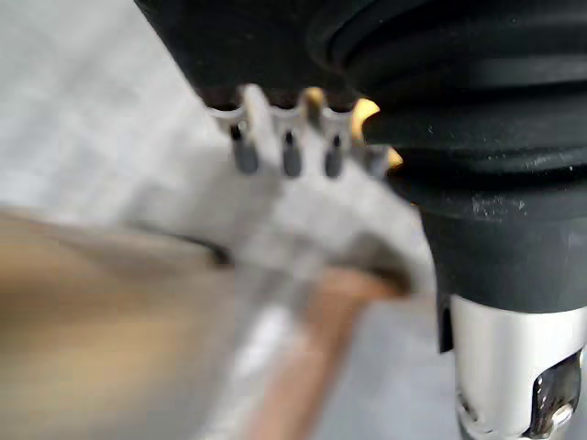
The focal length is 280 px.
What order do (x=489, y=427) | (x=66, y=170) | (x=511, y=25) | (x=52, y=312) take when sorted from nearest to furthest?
(x=511, y=25) < (x=489, y=427) < (x=52, y=312) < (x=66, y=170)

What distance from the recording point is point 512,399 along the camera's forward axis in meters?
0.064

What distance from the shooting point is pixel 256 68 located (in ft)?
0.303

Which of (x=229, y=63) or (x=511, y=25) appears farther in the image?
(x=229, y=63)

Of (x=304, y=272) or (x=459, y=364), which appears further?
(x=304, y=272)

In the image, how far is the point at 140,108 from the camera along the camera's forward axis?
1.600ft

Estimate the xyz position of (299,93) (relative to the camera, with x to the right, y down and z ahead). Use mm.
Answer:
(-1, -63, 131)

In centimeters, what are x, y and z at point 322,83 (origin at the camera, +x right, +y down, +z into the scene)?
(0.8, -5.3, 10.2)

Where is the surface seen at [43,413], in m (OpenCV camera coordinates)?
(-0.089, 0.065, 0.095)

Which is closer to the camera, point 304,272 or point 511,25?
point 511,25

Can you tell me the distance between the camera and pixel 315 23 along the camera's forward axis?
0.216ft

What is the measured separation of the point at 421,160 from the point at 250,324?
52.6 centimetres

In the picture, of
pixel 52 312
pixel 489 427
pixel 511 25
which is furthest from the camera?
pixel 52 312

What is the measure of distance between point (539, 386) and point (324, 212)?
540mm

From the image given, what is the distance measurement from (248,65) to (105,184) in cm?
48.7

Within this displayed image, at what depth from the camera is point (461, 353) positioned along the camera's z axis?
72mm

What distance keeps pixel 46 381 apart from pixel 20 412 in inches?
0.43

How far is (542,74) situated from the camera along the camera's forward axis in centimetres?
4.4

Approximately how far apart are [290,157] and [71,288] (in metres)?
0.137

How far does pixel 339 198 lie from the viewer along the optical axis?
0.610 metres

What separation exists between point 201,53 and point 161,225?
0.461 m

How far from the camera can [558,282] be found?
5.3 cm

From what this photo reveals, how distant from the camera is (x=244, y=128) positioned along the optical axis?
0.150m
